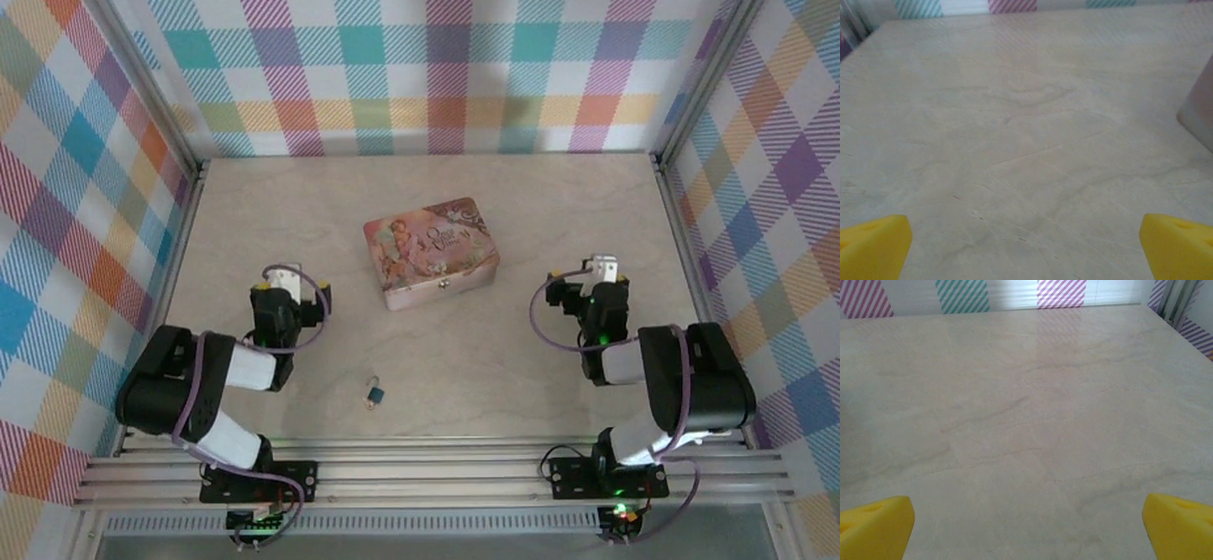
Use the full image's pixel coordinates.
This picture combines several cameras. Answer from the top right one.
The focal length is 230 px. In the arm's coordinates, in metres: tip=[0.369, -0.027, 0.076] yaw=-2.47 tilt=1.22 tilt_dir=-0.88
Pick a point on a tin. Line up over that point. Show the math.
Tin: at (1196, 116)
Going straight down, the gripper lands at: (1029, 270)
Error right in the image: about 0.144 m
Error up in the image: about 0.105 m
Image right, in the arm's axes = (cos(yaw), sin(yaw)) = (cos(-2.47), sin(-2.47)) = (-0.783, -0.622)
Image up, in the arm's axes = (-sin(yaw), cos(yaw)) = (0.622, -0.783)
Move = error right * image right + error up * image up = 0.144 * (-0.783, -0.622) + 0.105 * (0.622, -0.783) = (-0.047, -0.172) m
Target = tip + move = (0.369, -0.027) + (-0.047, -0.172) = (0.322, -0.199) m
Distance to move = sqrt((-0.047)^2 + (-0.172)^2) = 0.178 m
Lined up to begin with (within 0.02 m)? 0.178 >= 0.02, so no
